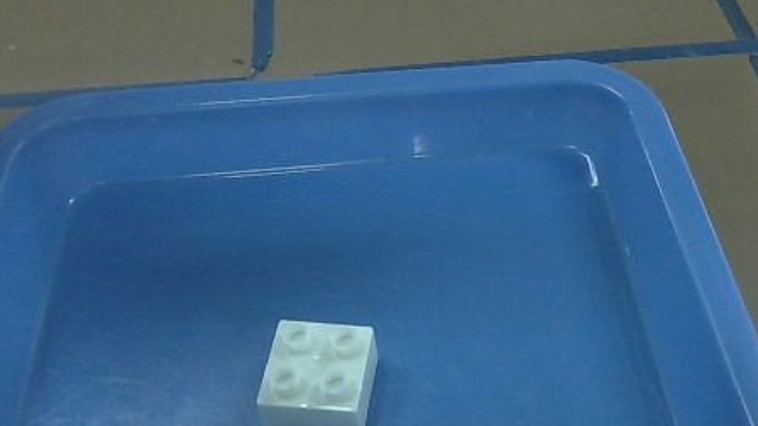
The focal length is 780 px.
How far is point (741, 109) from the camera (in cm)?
36.0
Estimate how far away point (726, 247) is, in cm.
31.0
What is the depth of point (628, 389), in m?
0.270
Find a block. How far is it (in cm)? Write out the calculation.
Position in the image: (318, 371)
Opposite edges: (265, 374), (371, 384)
Span in pixels = sqrt((371 - 265)^2 + (384 - 374)^2) = 106 px
Real span: about 3.3 cm
Distance = focal length * real span / span in pixels = 780 * 3.3 / 106 = 24.3 cm
